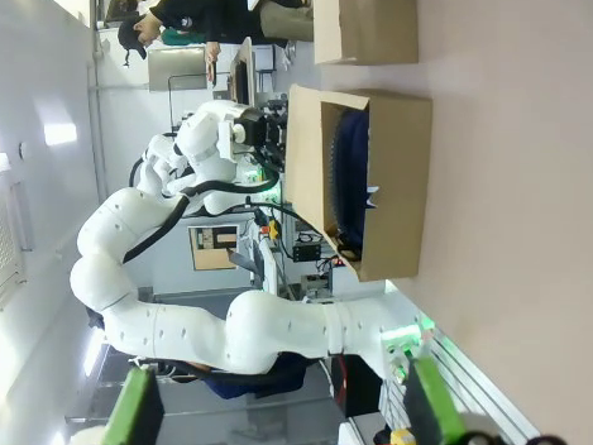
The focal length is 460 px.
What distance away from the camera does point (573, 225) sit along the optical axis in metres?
0.321

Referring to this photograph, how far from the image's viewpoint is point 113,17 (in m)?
5.194

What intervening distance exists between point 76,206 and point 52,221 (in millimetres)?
809

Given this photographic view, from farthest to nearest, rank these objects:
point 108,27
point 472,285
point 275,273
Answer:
point 108,27, point 275,273, point 472,285

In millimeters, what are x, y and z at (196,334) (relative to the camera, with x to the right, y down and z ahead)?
(-191, 215, 841)

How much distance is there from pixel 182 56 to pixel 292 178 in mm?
5440

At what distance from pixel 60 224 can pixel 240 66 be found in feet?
8.939

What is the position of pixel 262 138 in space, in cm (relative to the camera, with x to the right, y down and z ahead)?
(-6.9, -17.5, 93.2)

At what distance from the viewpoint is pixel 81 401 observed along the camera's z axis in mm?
3801

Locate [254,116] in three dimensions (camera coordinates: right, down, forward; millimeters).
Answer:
(-85, -221, 927)

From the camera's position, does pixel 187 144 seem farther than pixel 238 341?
Yes

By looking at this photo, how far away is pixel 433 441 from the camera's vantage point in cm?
10.5

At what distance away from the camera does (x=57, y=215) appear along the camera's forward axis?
3861 millimetres

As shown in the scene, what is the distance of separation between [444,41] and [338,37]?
0.439 ft

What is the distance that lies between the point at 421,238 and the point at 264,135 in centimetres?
45.4

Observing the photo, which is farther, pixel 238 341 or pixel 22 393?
pixel 22 393

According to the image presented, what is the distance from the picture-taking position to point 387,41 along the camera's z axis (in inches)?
20.59

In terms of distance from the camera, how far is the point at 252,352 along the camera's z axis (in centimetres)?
81.5

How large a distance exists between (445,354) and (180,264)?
513.9 cm

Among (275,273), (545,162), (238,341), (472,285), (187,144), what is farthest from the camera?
(275,273)

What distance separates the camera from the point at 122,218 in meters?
0.930

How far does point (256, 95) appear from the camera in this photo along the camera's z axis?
2.161m
